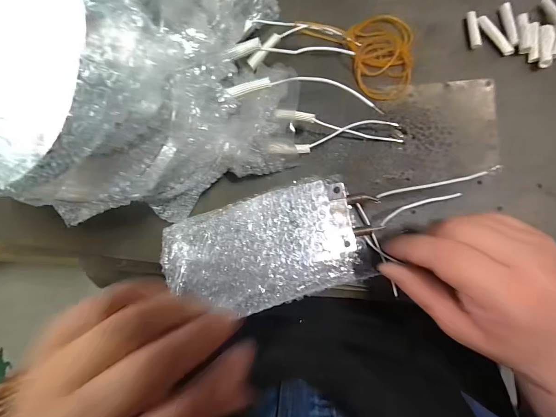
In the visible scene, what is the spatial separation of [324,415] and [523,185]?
244mm

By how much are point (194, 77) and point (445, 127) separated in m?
0.215

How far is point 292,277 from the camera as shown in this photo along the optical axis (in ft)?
0.712

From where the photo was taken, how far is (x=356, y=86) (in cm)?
25.9

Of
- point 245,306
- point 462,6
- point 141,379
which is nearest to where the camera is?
point 141,379

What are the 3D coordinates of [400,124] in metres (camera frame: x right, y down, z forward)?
(0.109, -0.075, 0.245)

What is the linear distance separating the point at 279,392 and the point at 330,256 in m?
0.100

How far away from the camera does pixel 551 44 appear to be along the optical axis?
0.240m

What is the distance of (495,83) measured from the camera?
24.6cm

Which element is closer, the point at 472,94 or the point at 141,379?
the point at 141,379

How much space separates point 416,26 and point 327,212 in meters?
0.206

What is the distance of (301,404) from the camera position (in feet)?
0.568

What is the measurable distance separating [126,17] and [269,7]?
0.662ft

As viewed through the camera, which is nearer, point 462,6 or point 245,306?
point 245,306

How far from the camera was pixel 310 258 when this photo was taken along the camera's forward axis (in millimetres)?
220

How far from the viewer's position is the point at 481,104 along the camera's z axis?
9.67 inches

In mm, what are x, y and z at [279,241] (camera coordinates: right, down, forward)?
(2, 27, 225)

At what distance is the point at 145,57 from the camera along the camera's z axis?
0.123 meters

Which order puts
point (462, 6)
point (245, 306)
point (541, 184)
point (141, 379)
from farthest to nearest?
1. point (462, 6)
2. point (541, 184)
3. point (245, 306)
4. point (141, 379)

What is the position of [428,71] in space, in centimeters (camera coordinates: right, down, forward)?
(14.1, -12.8, 25.7)

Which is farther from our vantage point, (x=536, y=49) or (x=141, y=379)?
(x=536, y=49)

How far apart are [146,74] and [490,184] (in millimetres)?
271

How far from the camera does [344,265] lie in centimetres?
21.8
